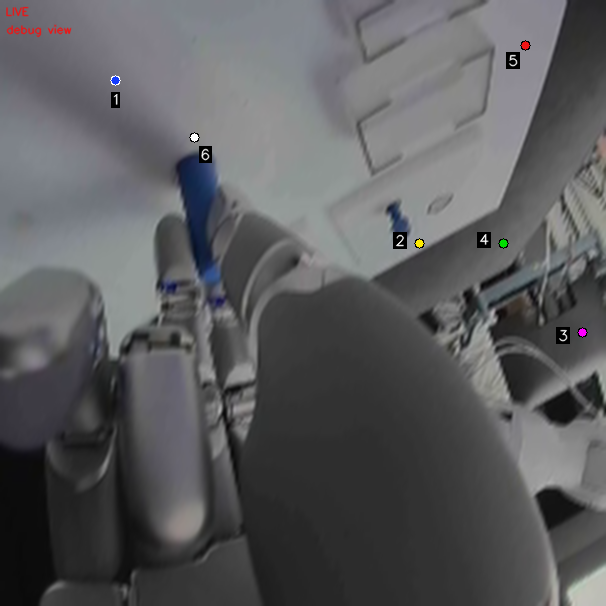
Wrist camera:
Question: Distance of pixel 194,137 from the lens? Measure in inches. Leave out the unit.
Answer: 5.1

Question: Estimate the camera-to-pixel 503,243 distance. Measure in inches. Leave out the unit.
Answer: 18.7

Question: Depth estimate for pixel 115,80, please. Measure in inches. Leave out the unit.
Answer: 3.6

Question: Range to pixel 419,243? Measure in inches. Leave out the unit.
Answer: 13.0

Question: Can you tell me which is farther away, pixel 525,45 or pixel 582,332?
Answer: pixel 582,332

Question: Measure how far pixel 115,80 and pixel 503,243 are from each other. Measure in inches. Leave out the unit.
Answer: 21.3

